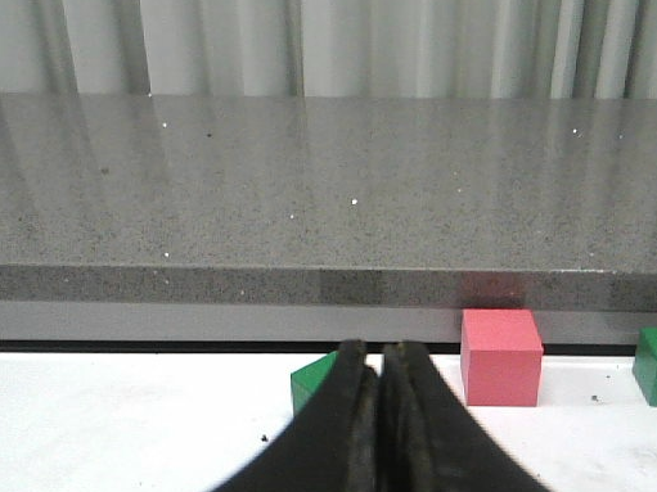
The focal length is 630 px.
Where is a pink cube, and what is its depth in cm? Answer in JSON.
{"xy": [500, 356], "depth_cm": 51.0}
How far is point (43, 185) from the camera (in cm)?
73.1
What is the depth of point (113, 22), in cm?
111.2
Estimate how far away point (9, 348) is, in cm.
61.0
